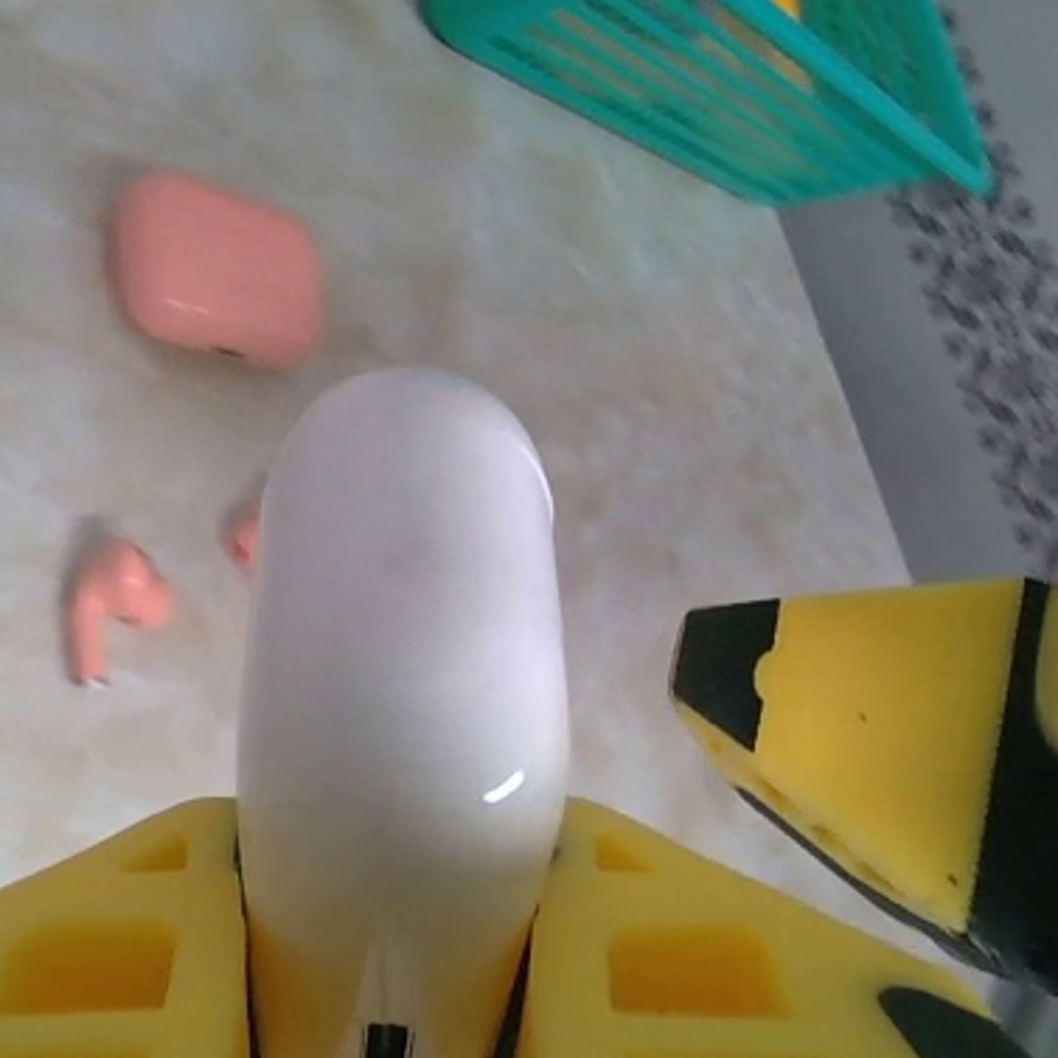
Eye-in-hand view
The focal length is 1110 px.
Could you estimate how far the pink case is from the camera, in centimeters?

27.6

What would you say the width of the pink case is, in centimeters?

5.7

